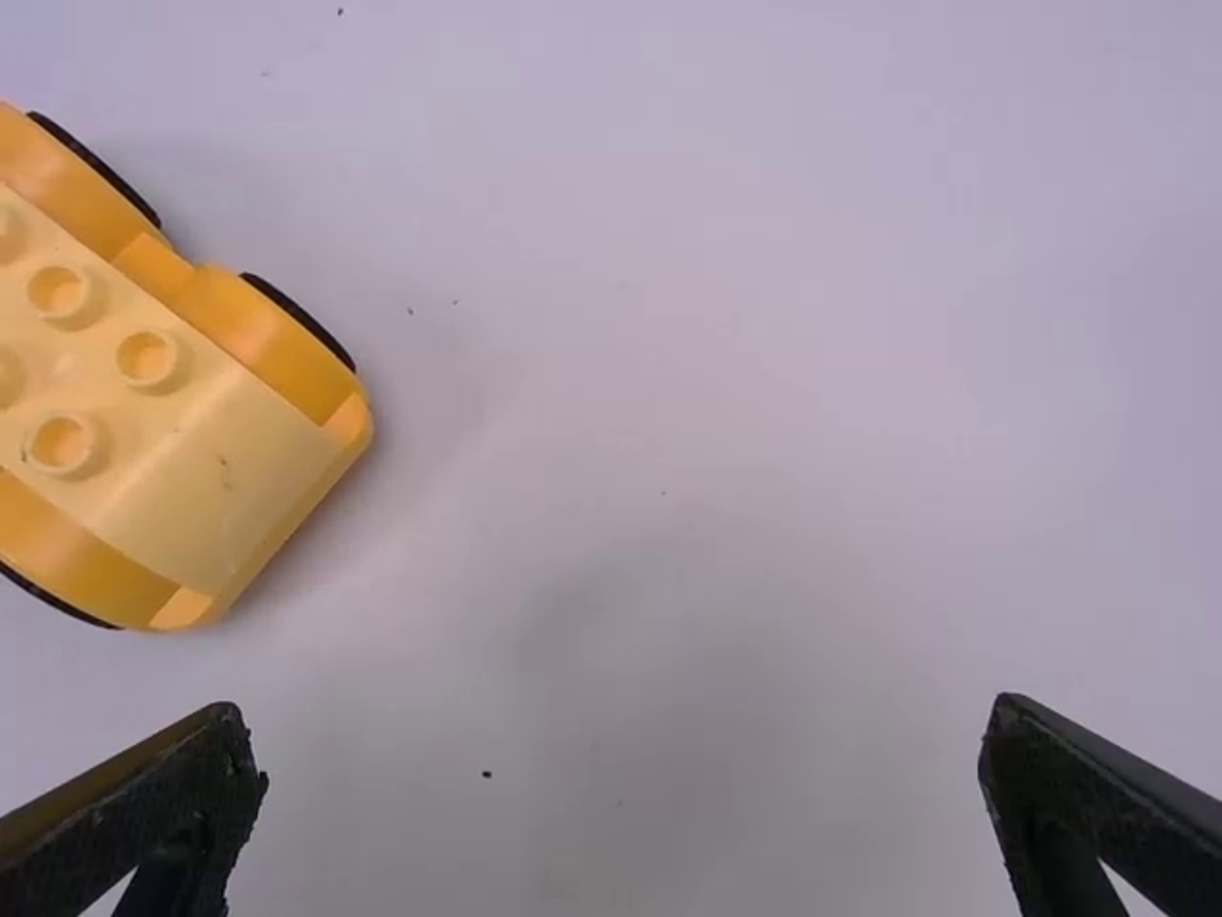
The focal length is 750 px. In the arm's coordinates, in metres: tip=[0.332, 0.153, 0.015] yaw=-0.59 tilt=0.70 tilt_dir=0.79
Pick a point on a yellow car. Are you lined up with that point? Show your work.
Yellow car: at (184, 411)
Spot straight below the gripper: (576, 709)
Offset right in the picture ≈ -0.064 m
Offset up in the picture ≈ 0.046 m
Picture right, in the arm's axes = (cos(yaw), sin(yaw)) = (cos(-0.59), sin(-0.59)) = (0.831, -0.556)
Picture up, in the arm's axes = (-sin(yaw), cos(yaw)) = (0.556, 0.831)
Move = offset right · picture right + offset up · picture up = -0.064 · (0.831, -0.556) + 0.046 · (0.556, 0.831) = (-0.028, 0.074) m
Target = tip + move = (0.332, 0.153) + (-0.028, 0.074) = (0.304, 0.227) m
Distance to move = √((-0.028)² + 0.074²) = 0.079 m
Lined up (within 0.02 m)? 0.079 ≥ 0.02, so no
